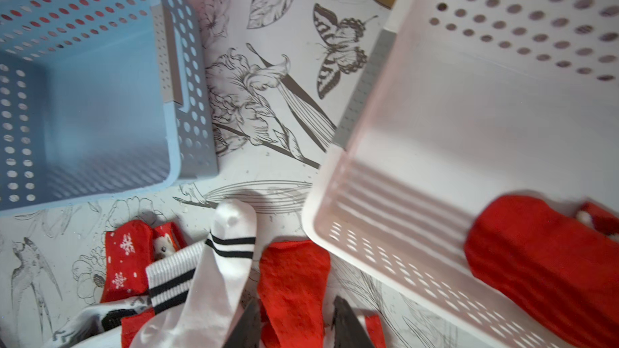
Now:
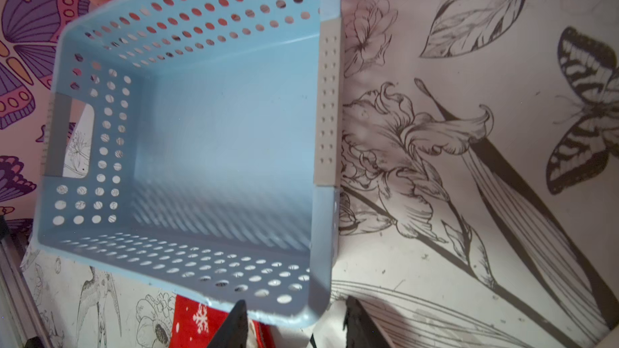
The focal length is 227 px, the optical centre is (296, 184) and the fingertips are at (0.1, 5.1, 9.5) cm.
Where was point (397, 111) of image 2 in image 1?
[239, 66]
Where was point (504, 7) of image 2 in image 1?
out of view
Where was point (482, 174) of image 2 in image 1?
[288, 95]
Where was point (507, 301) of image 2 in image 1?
[310, 165]
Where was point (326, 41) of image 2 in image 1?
[156, 18]
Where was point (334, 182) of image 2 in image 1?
[174, 98]
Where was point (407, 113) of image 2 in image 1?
[245, 66]
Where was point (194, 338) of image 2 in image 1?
[124, 259]
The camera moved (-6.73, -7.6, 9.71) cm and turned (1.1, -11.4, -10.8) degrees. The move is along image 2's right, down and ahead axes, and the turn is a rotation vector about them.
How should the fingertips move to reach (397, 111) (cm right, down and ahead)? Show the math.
In image 1: (239, 66)
Lens distortion: small
With the camera's turn undone = (239, 66) rotated by (-1.1, 11.4, 10.8) degrees = (307, 70)
Parallax in x = 307 − 397 = -90 px
Pixels from centre = 307 − 296 = 11 px
Depth = (focal length × move right − pixels from centre × move ahead) / parallax = (227 × (-6.73) − 11 × 9.71) / (-90) = (-1527.71 − 106.81) / (-90) = -1634.52 / (-90) = 18.2 cm
Right of the camera ≈ 8.2 cm
Down from the camera ≈ -5.5 cm
Offset = (right, down, depth) − fingertips = (8.2, -5.5, 18.2) − (0.1, 5.1, 9.5) = (8.1, -10.6, 8.7) cm
Would the fingertips close on that exact spot? no
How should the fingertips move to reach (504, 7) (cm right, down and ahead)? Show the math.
In image 1: out of view, so can't triangulate
Depth by eye ≈ 15.7 cm
Right of the camera ≈ 14.5 cm
Down from the camera ≈ -11.5 cm
Offset = (right, down, depth) − fingertips = (14.5, -11.5, 15.7) − (0.1, 5.1, 9.5) = (14.4, -16.6, 6.2) cm
Would the fingertips close on that exact spot? no
